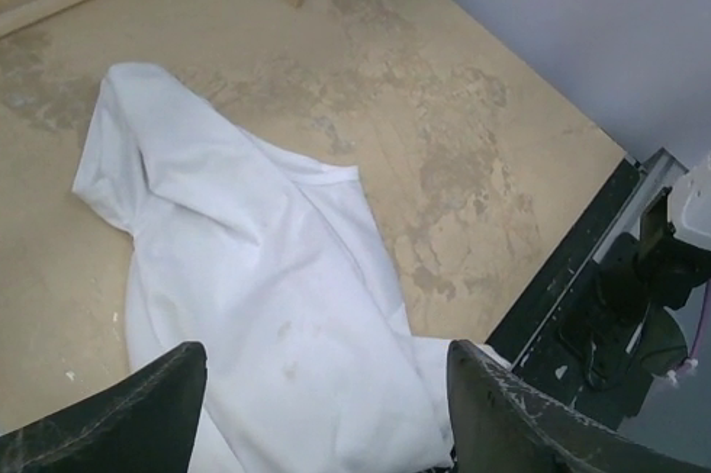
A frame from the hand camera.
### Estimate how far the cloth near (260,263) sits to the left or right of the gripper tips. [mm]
left: 74 millimeters

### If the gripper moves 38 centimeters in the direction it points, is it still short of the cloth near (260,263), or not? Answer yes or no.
no

